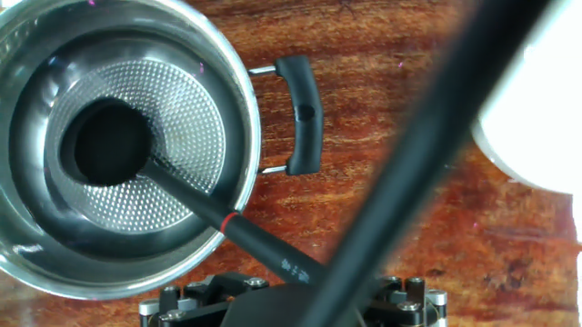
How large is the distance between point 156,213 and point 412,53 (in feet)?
1.10

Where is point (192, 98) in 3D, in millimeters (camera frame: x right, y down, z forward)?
(-112, -77, 449)

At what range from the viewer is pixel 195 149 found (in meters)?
0.45

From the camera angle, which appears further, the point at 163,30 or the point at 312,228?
the point at 312,228

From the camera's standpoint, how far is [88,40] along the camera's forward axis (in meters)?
0.43

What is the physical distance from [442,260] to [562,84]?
0.23 m

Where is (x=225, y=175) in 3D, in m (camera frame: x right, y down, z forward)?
(-0.074, 0.007, 0.443)

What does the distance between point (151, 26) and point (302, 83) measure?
17.9 cm

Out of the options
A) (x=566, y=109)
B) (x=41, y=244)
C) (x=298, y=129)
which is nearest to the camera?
(x=298, y=129)

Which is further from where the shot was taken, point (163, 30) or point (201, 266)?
point (201, 266)

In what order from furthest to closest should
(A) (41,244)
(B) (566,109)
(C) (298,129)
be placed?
(B) (566,109) > (A) (41,244) > (C) (298,129)

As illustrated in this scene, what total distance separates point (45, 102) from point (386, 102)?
371 mm

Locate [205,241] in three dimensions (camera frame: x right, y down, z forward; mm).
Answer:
(-81, 66, 376)

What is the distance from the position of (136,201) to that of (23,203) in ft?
0.36

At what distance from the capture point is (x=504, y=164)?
386mm

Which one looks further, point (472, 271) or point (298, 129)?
point (472, 271)

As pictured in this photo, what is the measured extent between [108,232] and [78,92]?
0.16 m

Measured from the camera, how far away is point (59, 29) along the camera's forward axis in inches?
16.22

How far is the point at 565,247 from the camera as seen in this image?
0.46 metres

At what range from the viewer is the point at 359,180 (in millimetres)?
463

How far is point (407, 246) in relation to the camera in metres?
0.46

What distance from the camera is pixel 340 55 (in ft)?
1.53

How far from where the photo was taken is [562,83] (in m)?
0.45
